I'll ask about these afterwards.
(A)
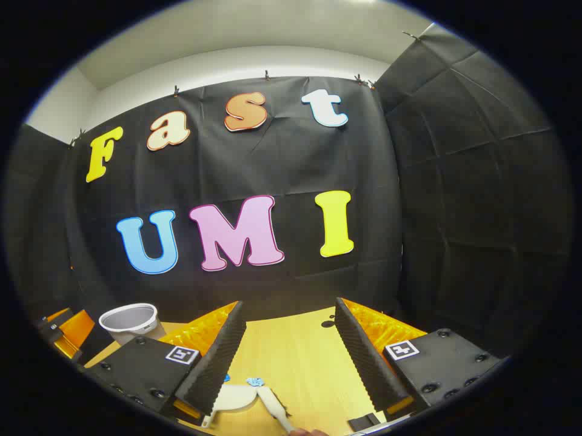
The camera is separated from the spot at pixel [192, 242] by 70.3 cm.
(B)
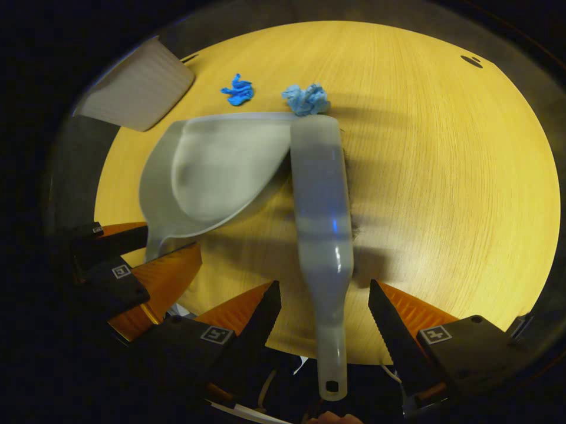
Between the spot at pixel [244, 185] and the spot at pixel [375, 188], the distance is 12.4 cm.
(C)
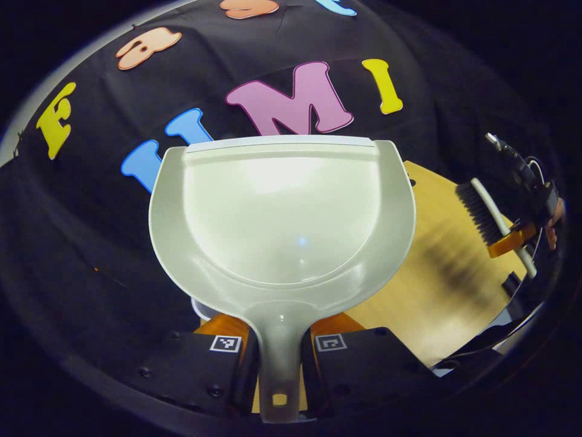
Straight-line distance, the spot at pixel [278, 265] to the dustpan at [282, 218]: 4.1 cm.
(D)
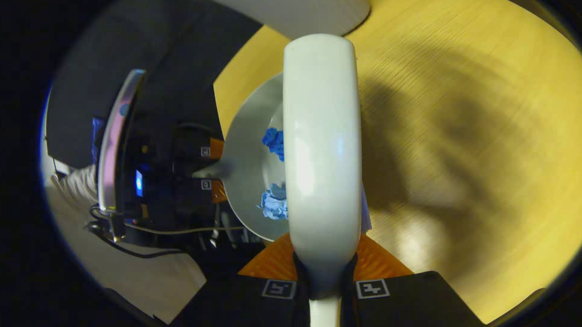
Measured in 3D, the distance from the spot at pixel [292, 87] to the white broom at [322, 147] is 3.6 cm.
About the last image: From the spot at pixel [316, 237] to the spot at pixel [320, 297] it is 5.6 cm.
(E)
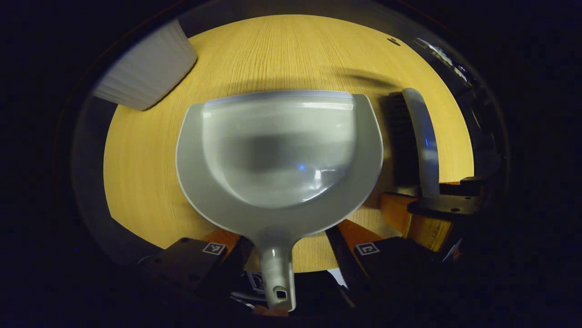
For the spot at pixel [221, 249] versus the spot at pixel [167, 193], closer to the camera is the spot at pixel [221, 249].
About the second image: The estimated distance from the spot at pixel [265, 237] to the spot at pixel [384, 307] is 12.1 cm.
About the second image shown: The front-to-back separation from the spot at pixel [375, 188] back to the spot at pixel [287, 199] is 2.7 cm.
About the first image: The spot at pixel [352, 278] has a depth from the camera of 85.5 cm.
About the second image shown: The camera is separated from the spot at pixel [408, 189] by 13.5 cm.
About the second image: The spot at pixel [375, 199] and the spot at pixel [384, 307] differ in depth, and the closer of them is the spot at pixel [384, 307].
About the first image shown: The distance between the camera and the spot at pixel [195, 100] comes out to 65.1 cm.
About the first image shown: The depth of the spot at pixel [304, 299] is 80.9 cm.
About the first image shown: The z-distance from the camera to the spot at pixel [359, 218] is 84.1 cm.
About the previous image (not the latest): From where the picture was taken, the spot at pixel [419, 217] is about 14.5 cm away.
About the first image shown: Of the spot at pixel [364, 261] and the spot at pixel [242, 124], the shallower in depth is the spot at pixel [242, 124].
